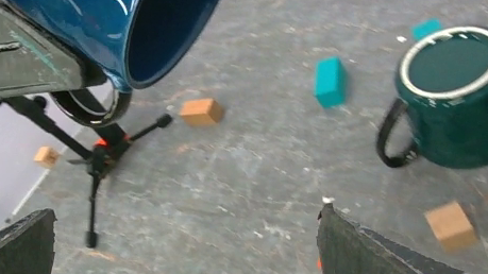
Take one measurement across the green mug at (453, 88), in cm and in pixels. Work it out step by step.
Real span ≈ 11.3 cm
Endpoints: (453, 28), (453, 168)
Span in the image = 168 - 28 = 140 px
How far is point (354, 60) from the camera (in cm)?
51.8
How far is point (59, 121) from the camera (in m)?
0.808
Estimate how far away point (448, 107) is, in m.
0.330
